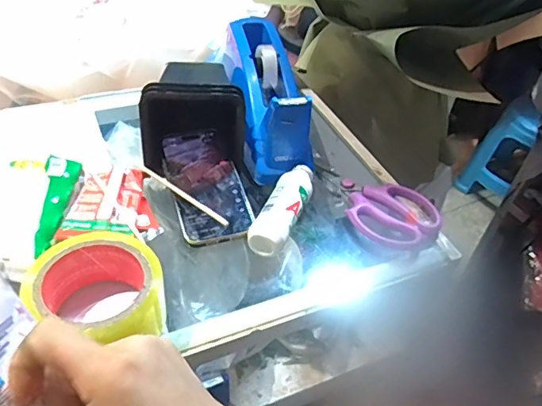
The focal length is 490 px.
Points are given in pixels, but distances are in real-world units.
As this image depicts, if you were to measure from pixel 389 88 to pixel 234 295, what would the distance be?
43.5 cm

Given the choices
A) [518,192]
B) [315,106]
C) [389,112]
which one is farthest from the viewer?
[518,192]

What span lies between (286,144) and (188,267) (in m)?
0.166

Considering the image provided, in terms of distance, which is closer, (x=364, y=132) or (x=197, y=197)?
(x=197, y=197)

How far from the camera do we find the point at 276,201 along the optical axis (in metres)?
0.483

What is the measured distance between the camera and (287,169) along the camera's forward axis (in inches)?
21.43

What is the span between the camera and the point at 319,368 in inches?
22.76

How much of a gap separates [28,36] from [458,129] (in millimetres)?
1777

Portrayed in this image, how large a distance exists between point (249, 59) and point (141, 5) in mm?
442

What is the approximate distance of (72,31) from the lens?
85.8cm

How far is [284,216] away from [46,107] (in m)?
0.364

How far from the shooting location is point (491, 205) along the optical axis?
1.721 metres

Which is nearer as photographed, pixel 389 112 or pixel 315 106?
pixel 315 106

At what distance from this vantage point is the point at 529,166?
2.747 feet

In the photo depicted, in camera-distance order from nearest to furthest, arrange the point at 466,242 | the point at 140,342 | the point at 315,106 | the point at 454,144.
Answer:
the point at 140,342 → the point at 315,106 → the point at 466,242 → the point at 454,144

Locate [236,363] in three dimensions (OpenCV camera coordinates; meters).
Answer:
(-0.039, 0.184, 0.565)

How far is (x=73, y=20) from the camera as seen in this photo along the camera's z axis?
2.904 ft

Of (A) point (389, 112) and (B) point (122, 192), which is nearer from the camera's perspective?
(B) point (122, 192)

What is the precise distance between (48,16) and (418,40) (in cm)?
65.4

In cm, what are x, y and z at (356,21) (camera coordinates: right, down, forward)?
(12.2, -25.9, 70.2)

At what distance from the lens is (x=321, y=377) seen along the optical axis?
1.885 feet

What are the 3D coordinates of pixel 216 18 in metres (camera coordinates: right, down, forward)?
(-0.099, -0.334, 0.891)

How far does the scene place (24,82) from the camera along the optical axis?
784 millimetres
